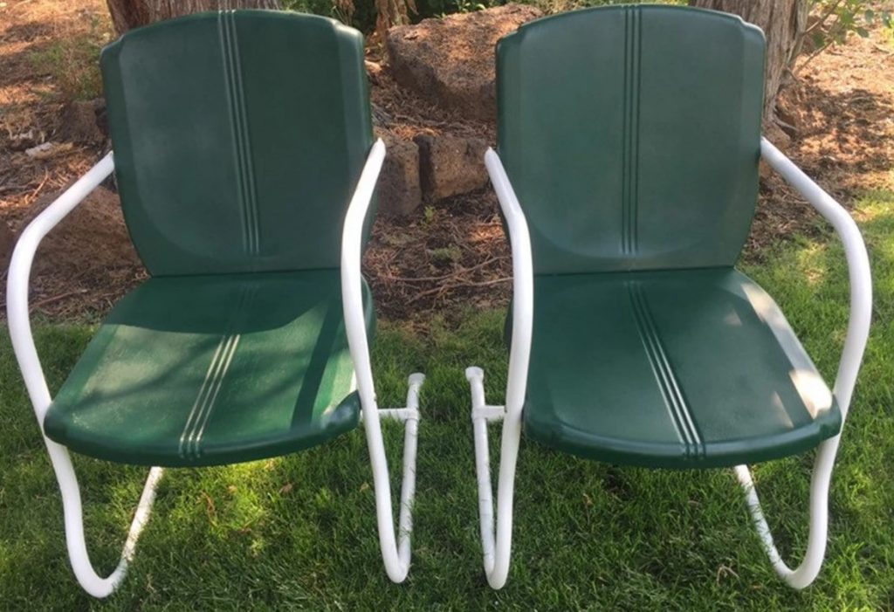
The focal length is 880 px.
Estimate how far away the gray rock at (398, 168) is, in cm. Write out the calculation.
Endpoints: (392, 132), (391, 218)
Real span ≈ 29.2 cm
Span in pixels = √((392 - 391)² + (218 - 132)²) = 86 px
Depth = focal length · real span / span in pixels = 880 · 29.2 / 86 = 298.8 cm
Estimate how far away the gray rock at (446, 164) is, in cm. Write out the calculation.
Endpoints: (416, 145), (488, 145)
Real span ≈ 25.0 cm
Span in pixels = 488 - 416 = 72 px
Depth = focal length · real span / span in pixels = 880 · 25.0 / 72 = 305.6 cm
